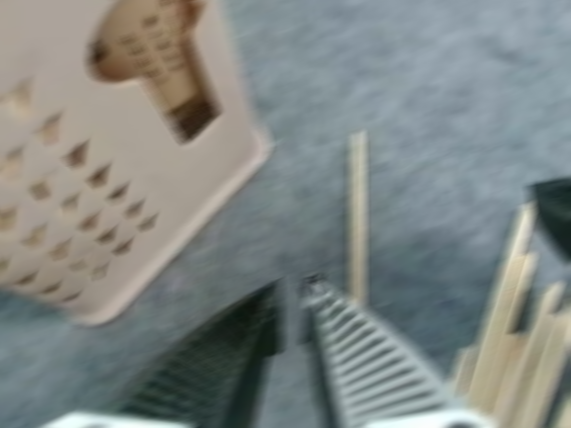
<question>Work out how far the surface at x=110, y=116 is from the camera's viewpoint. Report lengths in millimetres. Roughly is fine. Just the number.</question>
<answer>162</answer>
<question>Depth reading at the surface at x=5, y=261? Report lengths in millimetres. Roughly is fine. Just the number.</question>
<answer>166</answer>
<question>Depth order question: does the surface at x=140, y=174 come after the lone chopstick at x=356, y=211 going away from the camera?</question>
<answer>No</answer>
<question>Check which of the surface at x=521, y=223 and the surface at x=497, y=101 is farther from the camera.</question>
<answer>surface at x=497, y=101</answer>
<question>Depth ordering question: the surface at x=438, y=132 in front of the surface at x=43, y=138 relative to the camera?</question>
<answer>No</answer>
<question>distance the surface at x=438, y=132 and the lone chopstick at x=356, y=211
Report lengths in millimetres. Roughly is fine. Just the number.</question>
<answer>69</answer>
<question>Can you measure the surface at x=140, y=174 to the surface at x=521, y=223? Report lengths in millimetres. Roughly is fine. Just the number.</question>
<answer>180</answer>
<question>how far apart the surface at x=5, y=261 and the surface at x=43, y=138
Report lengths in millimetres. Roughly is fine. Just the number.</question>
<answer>51</answer>
